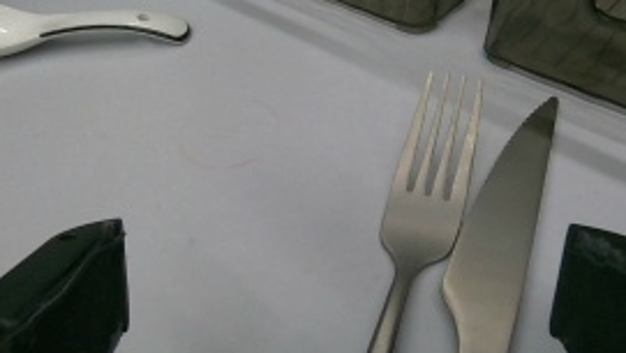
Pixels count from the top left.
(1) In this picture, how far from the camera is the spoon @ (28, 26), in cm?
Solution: It's about 24.0 cm away.
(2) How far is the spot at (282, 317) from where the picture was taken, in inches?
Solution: It's 5.6 in away.
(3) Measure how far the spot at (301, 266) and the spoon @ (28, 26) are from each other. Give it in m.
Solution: Close to 0.190 m.
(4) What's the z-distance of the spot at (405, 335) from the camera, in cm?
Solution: Looks like 13.4 cm.
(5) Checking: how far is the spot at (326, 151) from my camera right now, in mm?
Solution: Close to 182 mm.
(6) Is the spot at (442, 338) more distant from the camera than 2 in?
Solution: yes
